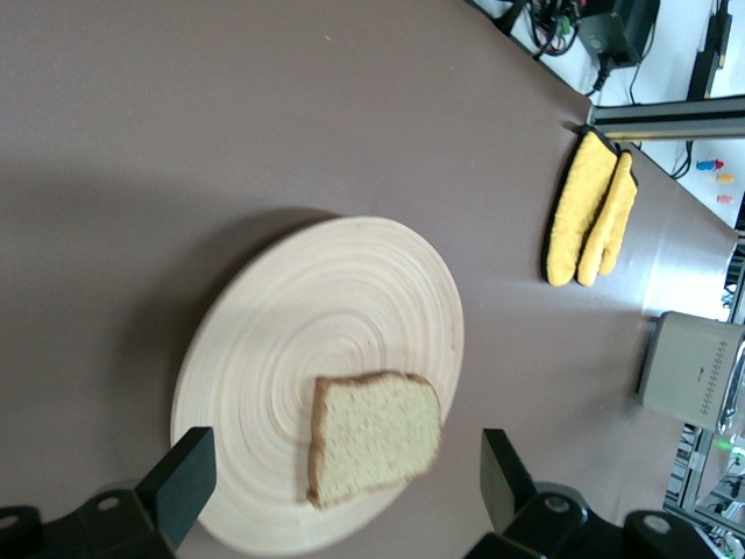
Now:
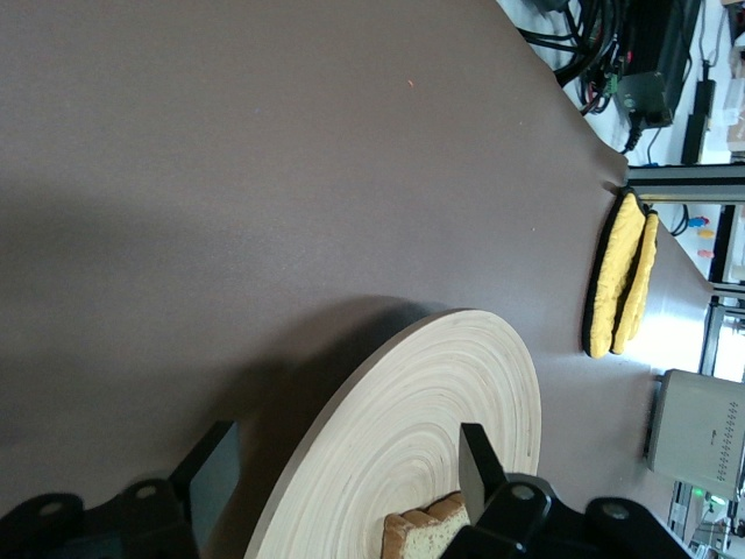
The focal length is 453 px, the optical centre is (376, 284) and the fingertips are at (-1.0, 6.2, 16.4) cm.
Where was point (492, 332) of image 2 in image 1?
[402, 239]
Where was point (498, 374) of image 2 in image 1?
[417, 276]
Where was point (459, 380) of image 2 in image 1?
[377, 277]
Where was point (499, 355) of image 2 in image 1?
[415, 260]
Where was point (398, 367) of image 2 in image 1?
[309, 256]
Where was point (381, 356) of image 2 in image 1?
[284, 243]
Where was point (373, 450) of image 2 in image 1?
[297, 320]
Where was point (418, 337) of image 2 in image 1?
[322, 233]
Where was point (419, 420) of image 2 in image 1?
[342, 306]
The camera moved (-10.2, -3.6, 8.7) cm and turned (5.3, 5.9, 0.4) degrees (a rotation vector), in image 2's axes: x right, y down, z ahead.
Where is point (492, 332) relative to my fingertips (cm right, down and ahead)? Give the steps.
Match in image 1: (402, 239)
Lens distortion: small
Without the rotation = (402, 239) rotated by (-5.3, -5.9, -0.4) degrees = (355, 281)
Shift in x = 355 - 492 = -137 px
Pixels from centre = 355 - 376 = -21 px
Depth = (focal length · move right - pixels from centre · move ahead) / shift = (453 · (-10.2) - (-21) · 8.7) / (-137) = (-4620.6 - (-182.7)) / (-137) = -4437.9 / (-137) = 32.4 cm
Right of the camera = (x - centre x) · depth / focal length = (492 - 376) · 32.4 / 453 = 8.3 cm
Down from the camera = (y - centre y) · depth / focal length = (332 - 284) · 32.4 / 453 = 3.4 cm
Offset = (right, down, depth) - fingertips = (8.3, 3.4, 32.4) - (-1.0, 6.2, 16.4) = (9.3, -2.8, 16.0) cm
Is that point where the fingertips would close? no
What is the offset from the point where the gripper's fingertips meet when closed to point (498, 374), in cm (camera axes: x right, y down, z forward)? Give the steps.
Match in image 1: (417, 276)
Lens distortion: small
Without the rotation = (417, 276) rotated by (-5.3, -5.9, -0.4) degrees = (370, 318)
Shift in x = 370 - 498 = -128 px
Pixels from centre = 370 - 376 = -6 px
Depth = (focal length · move right - pixels from centre · move ahead) / shift = (453 · (-10.2) - (-6) · 8.7) / (-128) = (-4620.6 - (-52.2)) / (-128) = -4568.4 / (-128) = 35.7 cm
Right of the camera = (x - centre x) · depth / focal length = (498 - 376) · 35.7 / 453 = 9.6 cm
Down from the camera = (y - centre y) · depth / focal length = (374 - 284) · 35.7 / 453 = 7.1 cm
Offset = (right, down, depth) - fingertips = (9.6, 7.1, 35.7) - (-1.0, 6.2, 16.4) = (10.6, 0.9, 19.3) cm
Is that point where the fingertips would close? no
